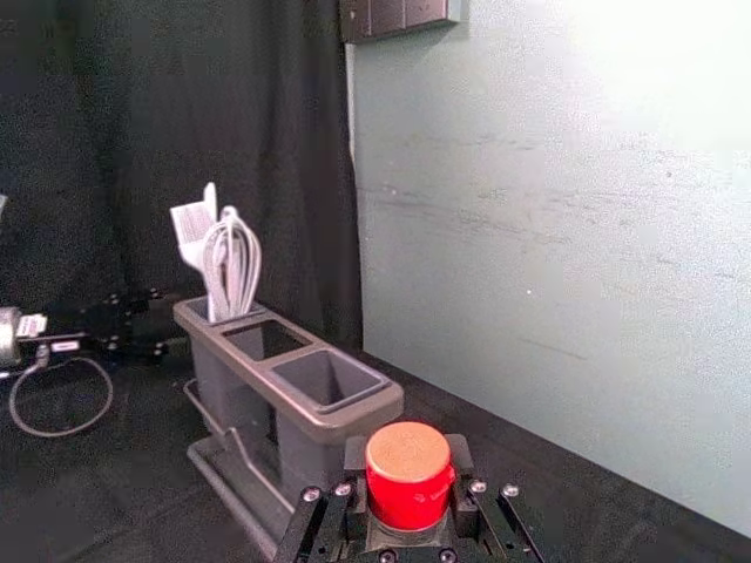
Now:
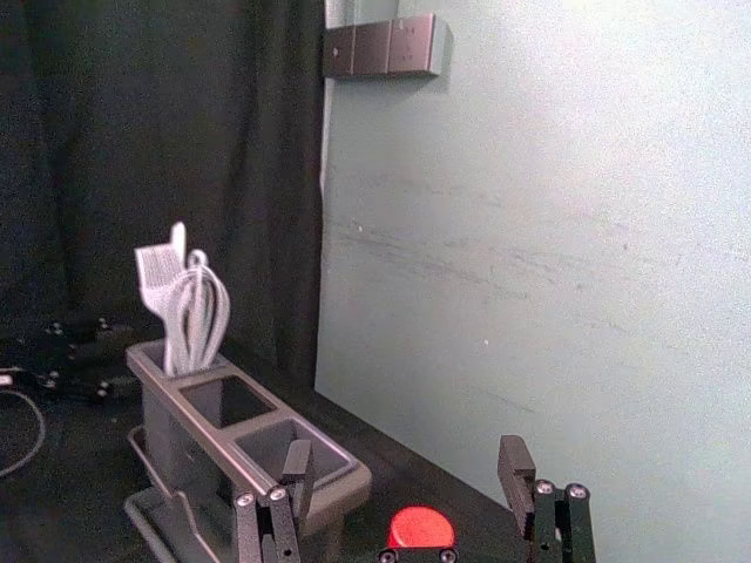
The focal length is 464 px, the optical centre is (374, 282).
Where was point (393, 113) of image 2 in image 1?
[416, 68]
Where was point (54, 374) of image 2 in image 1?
[115, 338]
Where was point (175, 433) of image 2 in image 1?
[223, 378]
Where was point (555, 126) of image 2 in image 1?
[585, 55]
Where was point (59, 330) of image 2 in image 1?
[115, 300]
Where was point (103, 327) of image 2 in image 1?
[155, 296]
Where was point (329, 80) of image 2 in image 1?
[349, 45]
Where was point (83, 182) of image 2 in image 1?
[126, 171]
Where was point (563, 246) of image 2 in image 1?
[603, 183]
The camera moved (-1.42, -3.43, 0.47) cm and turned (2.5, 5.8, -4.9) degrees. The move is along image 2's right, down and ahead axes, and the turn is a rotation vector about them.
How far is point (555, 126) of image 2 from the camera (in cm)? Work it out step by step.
Match in image 1: (585, 55)
Lens distortion: small
Without the rotation = (585, 55) rotated by (-2.5, -5.8, 4.9) degrees = (544, 104)
Disparity in y = 104 - 126 = -22 px
Pixels from centre = 104 - 282 = -178 px
Depth = (focal length * move down - pixels from centre * move ahead) / disparity = (464 * (-3.43) - (-178) * 0.47) / (-22) = (-1591.52 - (-83.66)) / (-22) = -1507.86 / (-22) = 68.5 cm
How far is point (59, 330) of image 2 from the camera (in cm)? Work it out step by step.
Match in image 1: (115, 300)
Lens distortion: small
Without the rotation = (115, 300) rotated by (-2.5, -5.8, 4.9) degrees = (47, 296)
Disparity in y = 296 - 330 = -34 px
Pixels from centre = 296 - 282 = 14 px
Depth = (focal length * move down - pixels from centre * move ahead) / disparity = (464 * (-3.43) - 14 * 0.47) / (-34) = (-1591.52 - 6.58) / (-34) = -1598.1 / (-34) = 47.0 cm
